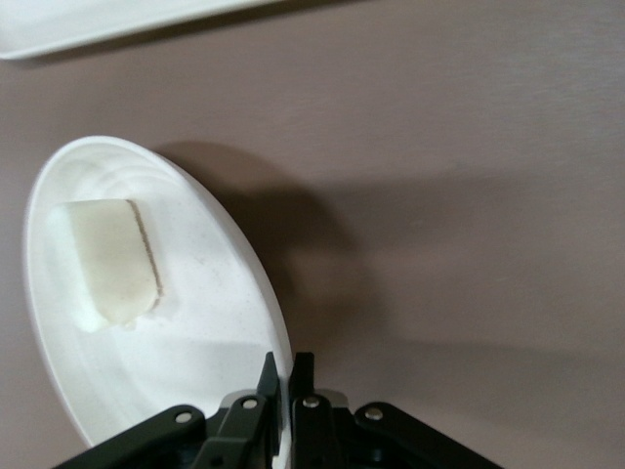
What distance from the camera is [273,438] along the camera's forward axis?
125mm

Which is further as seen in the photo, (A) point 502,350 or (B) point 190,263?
(B) point 190,263

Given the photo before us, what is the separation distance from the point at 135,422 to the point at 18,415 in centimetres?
19.0

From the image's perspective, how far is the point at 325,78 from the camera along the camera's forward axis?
154 millimetres

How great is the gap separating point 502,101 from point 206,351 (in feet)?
0.542

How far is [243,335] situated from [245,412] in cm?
5.7

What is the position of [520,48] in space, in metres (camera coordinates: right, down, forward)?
(0.069, -0.063, 0.126)

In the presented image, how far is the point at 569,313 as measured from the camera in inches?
5.38

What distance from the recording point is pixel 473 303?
0.150m

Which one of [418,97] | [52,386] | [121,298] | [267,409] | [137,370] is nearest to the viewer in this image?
[267,409]

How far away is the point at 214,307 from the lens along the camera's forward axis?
0.571 feet

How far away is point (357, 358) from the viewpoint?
0.574ft

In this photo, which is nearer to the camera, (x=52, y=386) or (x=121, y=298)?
(x=121, y=298)

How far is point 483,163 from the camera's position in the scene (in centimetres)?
13.8

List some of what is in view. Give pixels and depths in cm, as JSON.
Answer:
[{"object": "small cream-white bun", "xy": [108, 260], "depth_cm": 16.9}, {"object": "round cream plate", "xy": [225, 333], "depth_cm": 17.4}]

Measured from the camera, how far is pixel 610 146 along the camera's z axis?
12.2cm

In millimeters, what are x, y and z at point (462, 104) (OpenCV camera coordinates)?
(53, -48, 136)

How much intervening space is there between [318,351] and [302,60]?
5.17 inches
